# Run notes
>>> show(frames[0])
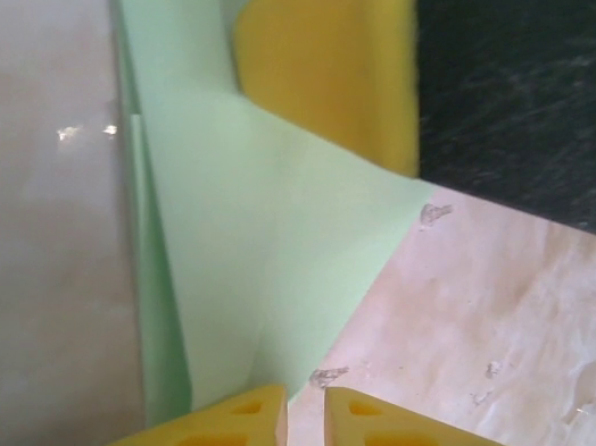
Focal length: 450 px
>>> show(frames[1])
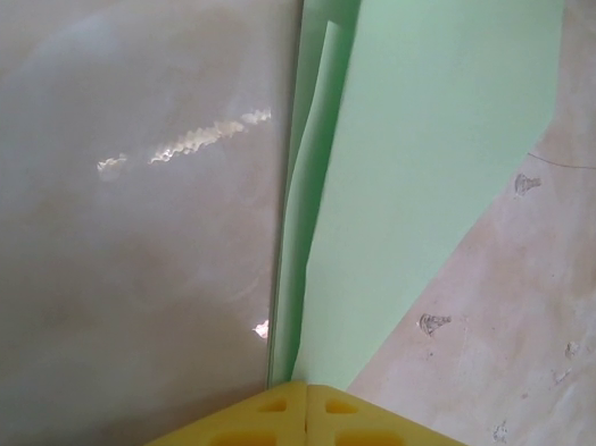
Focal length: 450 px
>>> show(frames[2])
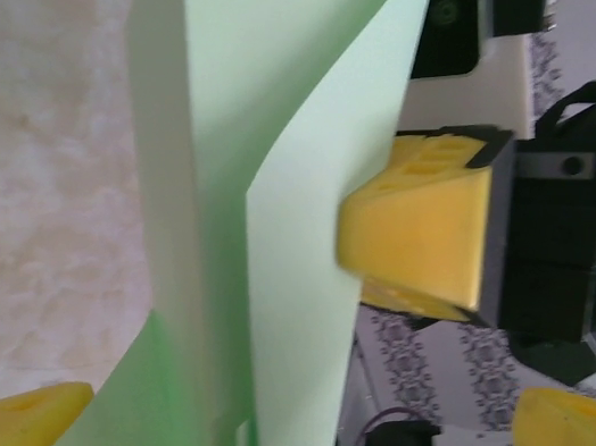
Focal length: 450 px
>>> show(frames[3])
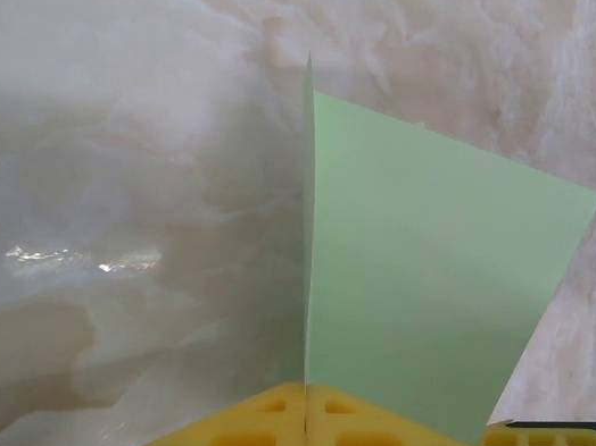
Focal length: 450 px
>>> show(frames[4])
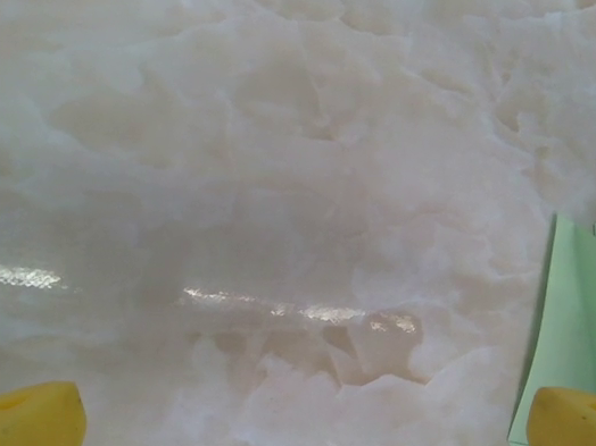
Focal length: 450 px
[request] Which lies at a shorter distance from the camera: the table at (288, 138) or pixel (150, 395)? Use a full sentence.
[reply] Between the table at (288, 138) and pixel (150, 395), the lens is nearest to pixel (150, 395).
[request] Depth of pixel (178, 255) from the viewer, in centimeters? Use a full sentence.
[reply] The depth at pixel (178, 255) is 13.6 cm.
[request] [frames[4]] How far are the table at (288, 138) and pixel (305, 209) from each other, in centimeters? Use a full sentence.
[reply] Taking depth into account, the table at (288, 138) and pixel (305, 209) are 2.4 cm apart.
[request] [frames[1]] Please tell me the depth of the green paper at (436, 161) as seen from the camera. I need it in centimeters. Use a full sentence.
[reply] The depth of the green paper at (436, 161) is 11.0 cm.
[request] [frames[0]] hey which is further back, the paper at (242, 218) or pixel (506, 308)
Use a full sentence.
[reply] Ranking the paper at (242, 218) and pixel (506, 308) by depth, the farther comes out as pixel (506, 308).
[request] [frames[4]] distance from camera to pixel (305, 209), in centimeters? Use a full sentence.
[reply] The depth of pixel (305, 209) is 15.1 cm.
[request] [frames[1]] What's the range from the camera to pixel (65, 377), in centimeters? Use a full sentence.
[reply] Pixel (65, 377) is at a depth of 6.9 cm.
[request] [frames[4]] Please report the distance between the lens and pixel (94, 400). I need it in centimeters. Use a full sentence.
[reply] The estimated depth of pixel (94, 400) from the camera is 12.4 cm.
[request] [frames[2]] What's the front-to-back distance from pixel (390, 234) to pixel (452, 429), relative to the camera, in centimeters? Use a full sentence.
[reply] The distance from the camera to pixel (452, 429) exceeds that to pixel (390, 234) by 32.1 cm.
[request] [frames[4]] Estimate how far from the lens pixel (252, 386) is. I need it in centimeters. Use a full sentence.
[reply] The estimated depth of pixel (252, 386) from the camera is 13.9 cm.
